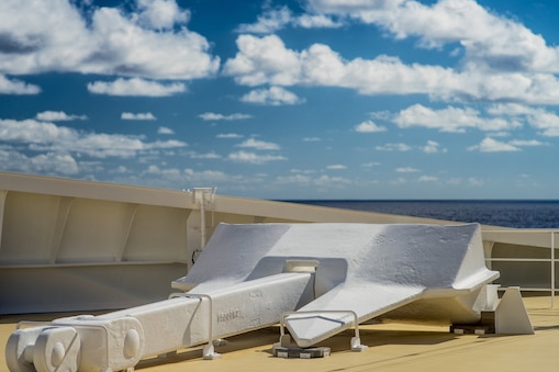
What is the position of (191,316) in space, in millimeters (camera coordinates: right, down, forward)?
(-889, 1323, 10647)

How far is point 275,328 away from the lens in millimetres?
14019

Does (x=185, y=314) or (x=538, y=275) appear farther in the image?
(x=538, y=275)

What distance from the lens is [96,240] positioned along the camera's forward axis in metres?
18.0

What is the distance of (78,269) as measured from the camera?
58.1 feet

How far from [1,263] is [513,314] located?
27.7ft

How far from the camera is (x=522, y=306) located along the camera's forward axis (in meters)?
12.7

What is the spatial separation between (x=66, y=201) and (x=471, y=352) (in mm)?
8570

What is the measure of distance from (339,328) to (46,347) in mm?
3403

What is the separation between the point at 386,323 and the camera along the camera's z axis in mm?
14692

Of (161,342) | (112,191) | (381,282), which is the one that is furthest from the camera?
(112,191)

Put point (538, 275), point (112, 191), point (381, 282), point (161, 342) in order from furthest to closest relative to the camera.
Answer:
point (538, 275)
point (112, 191)
point (381, 282)
point (161, 342)

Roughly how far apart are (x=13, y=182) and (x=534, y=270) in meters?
10.1

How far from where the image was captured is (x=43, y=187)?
53.9 ft

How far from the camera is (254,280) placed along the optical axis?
12507mm

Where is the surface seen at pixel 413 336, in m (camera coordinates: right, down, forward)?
(1.68, 1.89, 13.22)

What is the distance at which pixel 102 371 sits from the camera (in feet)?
30.9

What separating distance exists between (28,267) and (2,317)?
1.01 m

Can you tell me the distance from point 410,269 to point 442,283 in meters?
0.44

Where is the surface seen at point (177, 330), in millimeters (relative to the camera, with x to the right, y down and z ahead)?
(-1012, 1436, 10421)

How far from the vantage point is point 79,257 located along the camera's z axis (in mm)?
17827

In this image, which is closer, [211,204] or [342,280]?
[342,280]

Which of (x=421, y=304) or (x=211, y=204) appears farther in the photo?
(x=211, y=204)
